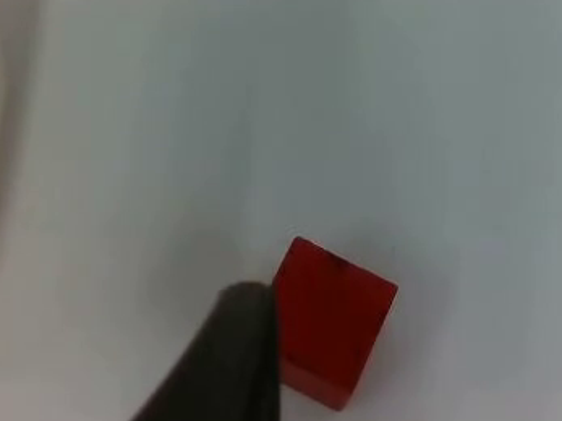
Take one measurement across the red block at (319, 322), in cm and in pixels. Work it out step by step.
Actual size: about 6.0 cm
Opposite edges: (288, 385), (350, 262)
Apparent size = sqrt((350 - 288)^2 + (385 - 262)^2) = 138 px
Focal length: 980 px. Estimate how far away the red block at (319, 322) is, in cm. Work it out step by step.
Distance = focal length * actual size / apparent size = 980 * 6.0 / 138 = 42.6 cm
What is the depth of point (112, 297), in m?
0.451
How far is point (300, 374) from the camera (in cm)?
40.6
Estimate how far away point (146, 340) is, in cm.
44.3
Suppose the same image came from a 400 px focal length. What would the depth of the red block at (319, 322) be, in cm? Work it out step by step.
Distance = focal length * actual size / apparent size = 400 * 6.0 / 138 = 17.4 cm
